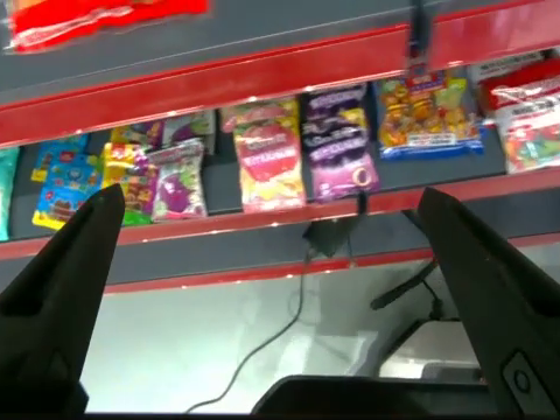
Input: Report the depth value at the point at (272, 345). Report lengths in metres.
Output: 1.124 m
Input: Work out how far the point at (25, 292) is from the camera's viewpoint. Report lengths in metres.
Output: 0.079 m
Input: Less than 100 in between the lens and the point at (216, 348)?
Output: Yes
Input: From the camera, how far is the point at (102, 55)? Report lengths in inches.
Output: 12.2 in
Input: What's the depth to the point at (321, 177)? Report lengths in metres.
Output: 0.685 m
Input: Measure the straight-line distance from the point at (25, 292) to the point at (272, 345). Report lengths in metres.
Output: 1.114 m
